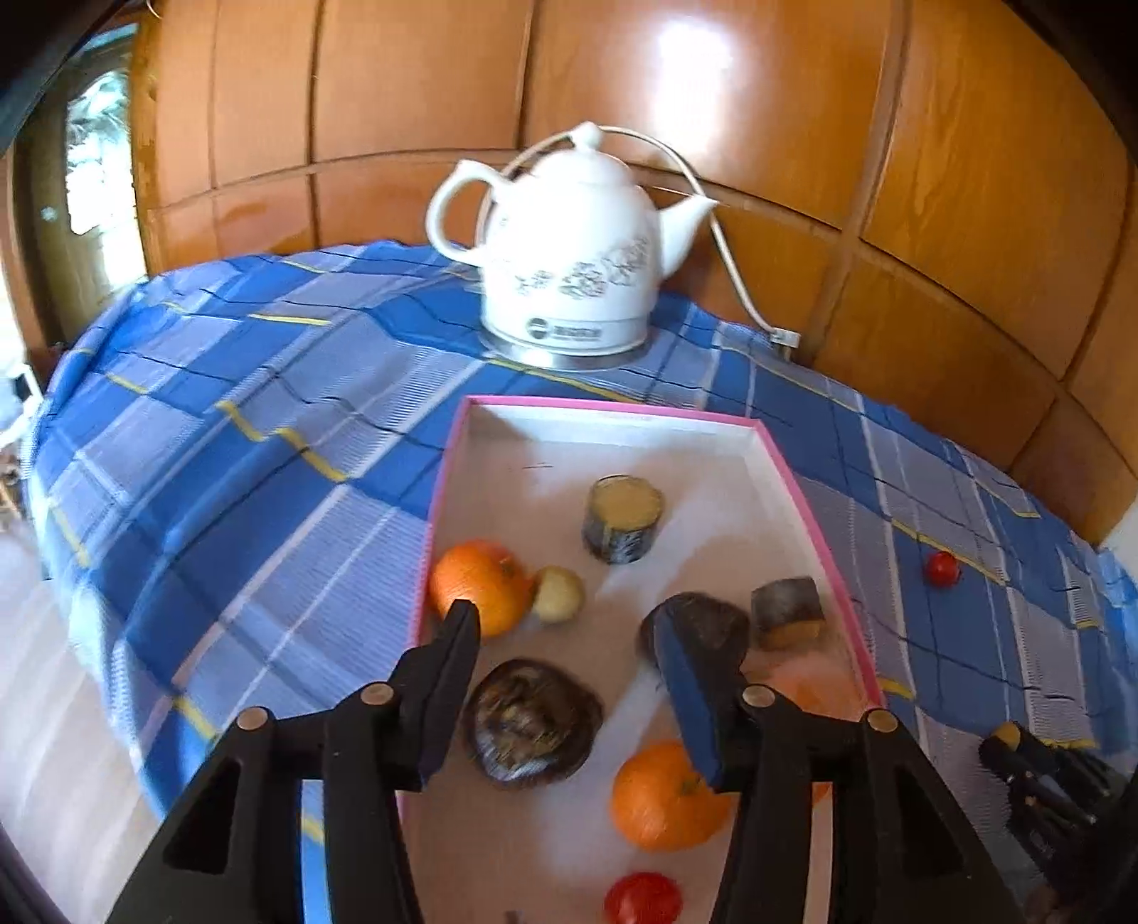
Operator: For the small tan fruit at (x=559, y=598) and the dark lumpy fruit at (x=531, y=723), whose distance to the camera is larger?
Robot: the small tan fruit
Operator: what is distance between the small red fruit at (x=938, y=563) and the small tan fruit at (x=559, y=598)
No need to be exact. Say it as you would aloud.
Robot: two hundred seventy-seven millimetres
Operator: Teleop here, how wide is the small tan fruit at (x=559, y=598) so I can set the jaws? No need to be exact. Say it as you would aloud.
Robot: twenty millimetres
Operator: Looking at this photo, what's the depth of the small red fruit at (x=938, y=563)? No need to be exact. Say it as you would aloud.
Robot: two hundred twenty-seven millimetres
